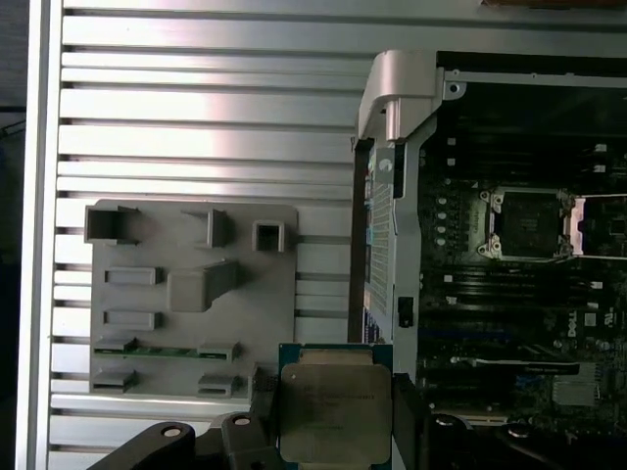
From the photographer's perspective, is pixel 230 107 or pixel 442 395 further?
pixel 230 107

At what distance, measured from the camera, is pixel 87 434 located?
1.382ft

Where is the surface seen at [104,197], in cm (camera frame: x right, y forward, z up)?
(-22.7, 42.3, 4.6)

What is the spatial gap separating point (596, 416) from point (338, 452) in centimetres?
38.7

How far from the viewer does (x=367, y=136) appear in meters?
0.355

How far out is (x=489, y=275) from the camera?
0.394 meters

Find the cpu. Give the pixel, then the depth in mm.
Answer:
[334, 405], 148 mm

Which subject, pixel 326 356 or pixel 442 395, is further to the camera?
pixel 442 395

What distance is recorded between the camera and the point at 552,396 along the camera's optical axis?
0.395m

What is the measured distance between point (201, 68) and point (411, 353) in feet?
1.188

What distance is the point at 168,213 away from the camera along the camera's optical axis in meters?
0.414

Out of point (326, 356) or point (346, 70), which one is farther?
point (346, 70)

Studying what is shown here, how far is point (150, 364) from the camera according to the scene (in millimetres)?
414

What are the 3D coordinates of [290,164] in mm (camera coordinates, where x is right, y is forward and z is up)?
(-23, 420, 81)

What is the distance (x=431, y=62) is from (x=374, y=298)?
0.184m

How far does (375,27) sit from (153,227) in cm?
32.2

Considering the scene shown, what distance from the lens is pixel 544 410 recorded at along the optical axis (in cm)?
39.6

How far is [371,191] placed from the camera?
0.375 m
